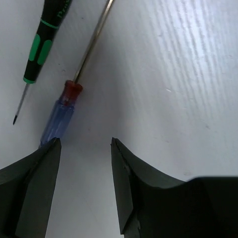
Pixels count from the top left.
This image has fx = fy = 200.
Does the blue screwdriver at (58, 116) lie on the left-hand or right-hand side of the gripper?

Left

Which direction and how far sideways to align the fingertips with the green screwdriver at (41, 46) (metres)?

Left by 0.033 m

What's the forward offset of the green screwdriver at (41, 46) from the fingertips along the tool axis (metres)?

~0.054 m

